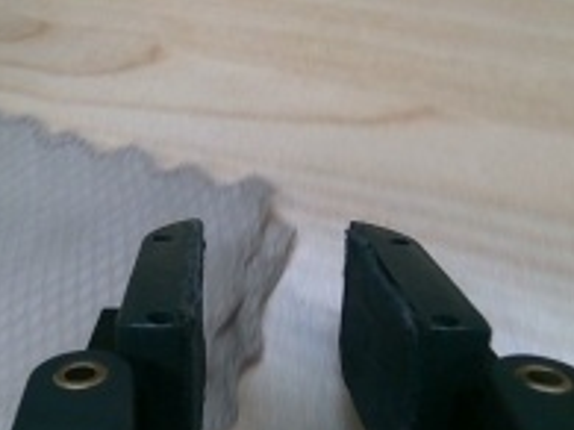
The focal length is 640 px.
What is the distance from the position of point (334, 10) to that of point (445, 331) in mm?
107

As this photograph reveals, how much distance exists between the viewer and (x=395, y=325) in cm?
7.8

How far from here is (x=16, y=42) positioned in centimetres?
16.1

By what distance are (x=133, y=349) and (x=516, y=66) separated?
0.112 metres

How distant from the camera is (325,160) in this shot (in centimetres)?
13.6

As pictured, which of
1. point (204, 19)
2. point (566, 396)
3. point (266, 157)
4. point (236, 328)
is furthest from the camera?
point (204, 19)

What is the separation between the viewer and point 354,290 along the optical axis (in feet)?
0.304

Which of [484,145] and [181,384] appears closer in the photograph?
[181,384]

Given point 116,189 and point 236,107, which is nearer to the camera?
point 116,189

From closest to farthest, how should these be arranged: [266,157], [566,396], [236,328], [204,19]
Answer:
[566,396], [236,328], [266,157], [204,19]

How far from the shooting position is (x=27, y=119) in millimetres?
147

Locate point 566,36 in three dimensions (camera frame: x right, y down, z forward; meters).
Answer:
(0.061, -0.039, 0.150)

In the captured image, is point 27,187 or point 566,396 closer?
point 566,396

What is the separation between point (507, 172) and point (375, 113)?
0.030m

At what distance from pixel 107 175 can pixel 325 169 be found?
4.5 centimetres

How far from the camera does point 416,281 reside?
8.2 centimetres

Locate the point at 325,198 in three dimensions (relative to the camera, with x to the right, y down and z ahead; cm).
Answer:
(0.7, -0.3, 13.1)

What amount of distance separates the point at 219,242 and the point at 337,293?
24mm

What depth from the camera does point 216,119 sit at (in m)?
0.143

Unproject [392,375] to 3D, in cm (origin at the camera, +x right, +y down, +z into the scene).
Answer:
(1.3, 1.9, 7.8)

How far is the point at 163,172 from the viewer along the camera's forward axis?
0.133m

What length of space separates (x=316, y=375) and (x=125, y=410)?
56mm

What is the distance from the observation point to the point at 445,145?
0.448ft
